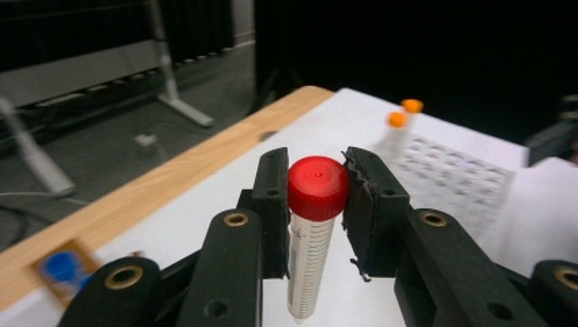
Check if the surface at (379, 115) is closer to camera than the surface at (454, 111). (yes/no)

Yes.

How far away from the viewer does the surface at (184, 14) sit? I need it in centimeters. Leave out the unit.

214.0

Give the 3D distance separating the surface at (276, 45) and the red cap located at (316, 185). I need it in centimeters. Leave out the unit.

154.1

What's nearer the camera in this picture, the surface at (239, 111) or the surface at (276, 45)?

surface at (276, 45)

